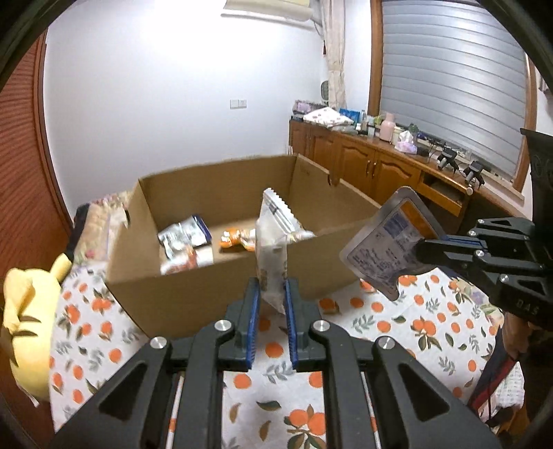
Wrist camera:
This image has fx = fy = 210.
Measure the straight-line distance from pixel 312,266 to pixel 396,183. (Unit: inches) ~52.1 in
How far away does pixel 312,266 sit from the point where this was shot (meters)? ~0.223 m
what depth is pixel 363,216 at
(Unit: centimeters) ~27.7 cm
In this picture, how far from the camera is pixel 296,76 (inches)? ~72.0 in
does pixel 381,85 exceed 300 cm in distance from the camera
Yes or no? No
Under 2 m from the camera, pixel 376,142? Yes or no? Yes
